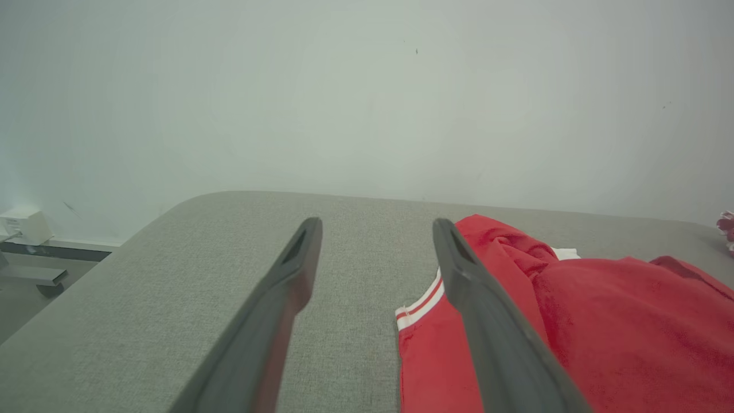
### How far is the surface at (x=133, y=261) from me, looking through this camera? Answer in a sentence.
The range from the camera to the surface at (x=133, y=261) is 12.1 inches.

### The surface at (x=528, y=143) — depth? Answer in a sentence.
Seen from the camera, the surface at (x=528, y=143) lies at a depth of 23.9 inches.

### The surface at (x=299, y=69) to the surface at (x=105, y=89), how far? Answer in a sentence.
Taking depth into account, the surface at (x=299, y=69) and the surface at (x=105, y=89) are 16.7 inches apart.

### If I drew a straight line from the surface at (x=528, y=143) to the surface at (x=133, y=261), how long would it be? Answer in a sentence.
From the surface at (x=528, y=143) to the surface at (x=133, y=261) it is 28.9 inches.

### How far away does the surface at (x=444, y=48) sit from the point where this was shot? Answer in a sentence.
The depth at the surface at (x=444, y=48) is 20.8 inches.

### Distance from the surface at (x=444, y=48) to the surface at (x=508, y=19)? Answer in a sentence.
The Euclidean distance from the surface at (x=508, y=19) to the surface at (x=444, y=48) measures 5.1 inches.

